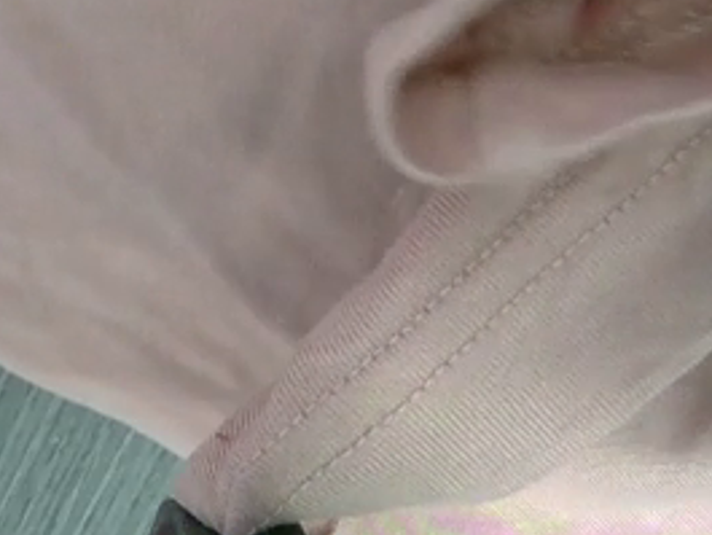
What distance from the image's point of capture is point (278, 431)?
13.6 cm

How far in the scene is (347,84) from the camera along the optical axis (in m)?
0.178

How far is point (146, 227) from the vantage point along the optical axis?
18.6cm

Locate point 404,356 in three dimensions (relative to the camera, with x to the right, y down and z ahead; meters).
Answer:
(0.006, 0.011, 0.136)

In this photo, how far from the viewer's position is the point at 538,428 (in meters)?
0.142

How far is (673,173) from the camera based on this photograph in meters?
0.145

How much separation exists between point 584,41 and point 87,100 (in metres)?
0.081

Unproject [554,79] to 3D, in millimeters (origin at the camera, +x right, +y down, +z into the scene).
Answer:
(26, -24, 146)

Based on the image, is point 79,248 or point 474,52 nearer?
point 474,52

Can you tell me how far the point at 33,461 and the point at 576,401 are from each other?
0.115 m

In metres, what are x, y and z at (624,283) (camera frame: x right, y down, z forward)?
(0.035, 0.002, 0.143)

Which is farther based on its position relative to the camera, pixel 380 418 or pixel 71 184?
pixel 71 184

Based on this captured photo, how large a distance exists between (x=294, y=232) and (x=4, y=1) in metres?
0.061

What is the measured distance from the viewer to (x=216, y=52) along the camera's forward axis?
17.8 cm

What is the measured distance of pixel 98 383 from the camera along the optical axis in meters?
0.194

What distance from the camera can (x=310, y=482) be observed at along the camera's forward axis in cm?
13.6

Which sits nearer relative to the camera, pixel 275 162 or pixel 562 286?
pixel 562 286

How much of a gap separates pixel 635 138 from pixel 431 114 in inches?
1.04

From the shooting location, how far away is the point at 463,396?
5.43 inches

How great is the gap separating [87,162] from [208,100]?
0.024m
